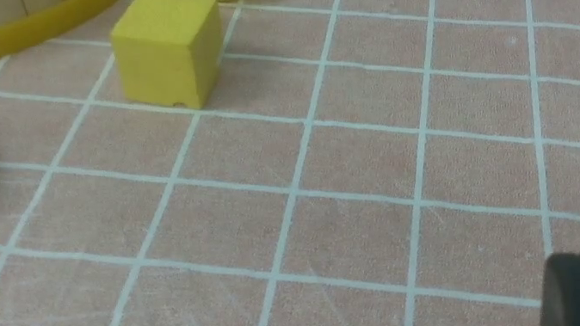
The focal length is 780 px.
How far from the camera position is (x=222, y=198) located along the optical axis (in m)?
0.304

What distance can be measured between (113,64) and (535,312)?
21.5 centimetres

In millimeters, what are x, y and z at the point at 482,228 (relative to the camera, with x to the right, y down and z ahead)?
(71, 24, 286)

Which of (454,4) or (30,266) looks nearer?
(30,266)

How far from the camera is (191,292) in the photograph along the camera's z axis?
0.275 m

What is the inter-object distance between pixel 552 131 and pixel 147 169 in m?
0.167

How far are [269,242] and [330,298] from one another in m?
0.033

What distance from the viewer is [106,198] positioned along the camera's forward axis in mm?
307

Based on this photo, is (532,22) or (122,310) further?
(532,22)

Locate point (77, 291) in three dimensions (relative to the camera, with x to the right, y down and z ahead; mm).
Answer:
(-73, 44, 278)

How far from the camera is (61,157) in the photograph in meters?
0.323

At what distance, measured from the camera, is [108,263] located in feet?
0.937

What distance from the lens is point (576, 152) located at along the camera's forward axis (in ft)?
1.016

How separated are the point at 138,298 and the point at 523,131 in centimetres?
16.6

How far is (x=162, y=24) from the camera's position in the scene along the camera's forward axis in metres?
0.320

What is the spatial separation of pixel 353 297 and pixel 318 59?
0.132 meters

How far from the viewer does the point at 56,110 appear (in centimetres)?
34.3

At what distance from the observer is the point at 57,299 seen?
10.87 inches

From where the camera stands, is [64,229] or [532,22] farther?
[532,22]

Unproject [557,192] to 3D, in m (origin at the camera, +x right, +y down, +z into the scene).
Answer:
(0.103, 0.011, 0.295)

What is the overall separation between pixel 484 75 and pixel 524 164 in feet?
0.186
